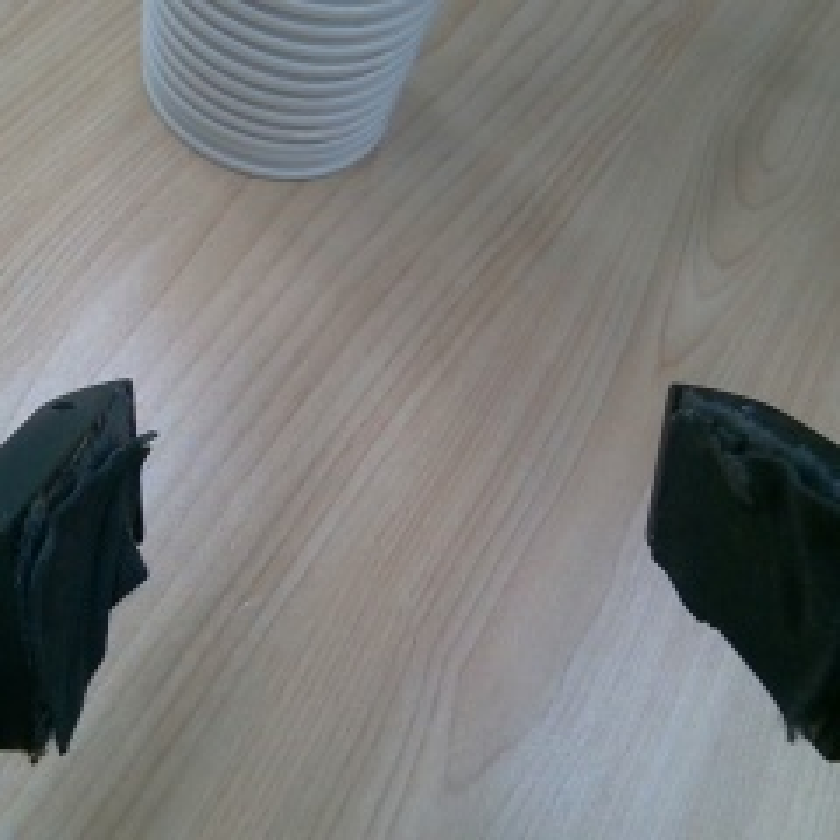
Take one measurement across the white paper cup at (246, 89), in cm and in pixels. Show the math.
True size ≈ 6.6 cm
Opposite edges: (148, 89), (400, 89)
Size in the image = 400 − 148 = 252 px
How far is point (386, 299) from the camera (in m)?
0.201
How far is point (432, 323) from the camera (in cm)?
20.1
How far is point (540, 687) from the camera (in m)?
0.171
